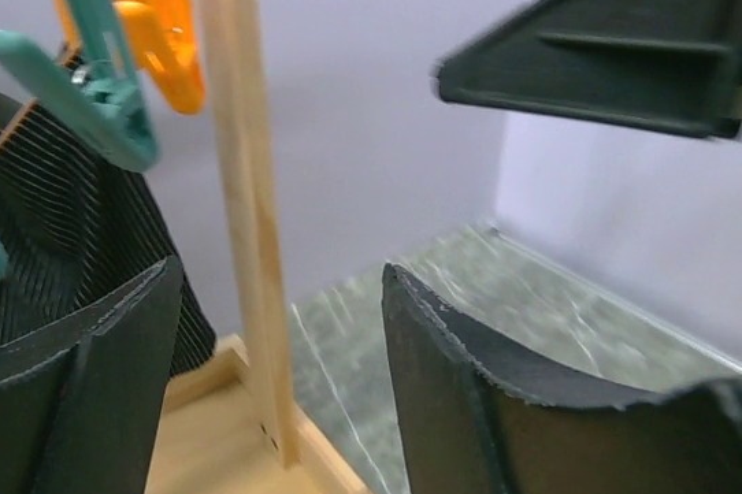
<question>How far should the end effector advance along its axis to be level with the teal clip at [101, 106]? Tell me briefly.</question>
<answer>The teal clip at [101, 106]: 2.7 cm.</answer>
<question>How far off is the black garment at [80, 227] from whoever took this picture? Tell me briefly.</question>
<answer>Approximately 30.6 cm.</answer>
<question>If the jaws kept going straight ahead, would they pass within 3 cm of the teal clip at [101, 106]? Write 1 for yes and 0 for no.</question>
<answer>0</answer>
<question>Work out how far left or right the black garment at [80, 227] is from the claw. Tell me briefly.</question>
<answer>12.3 cm left, more or less.</answer>
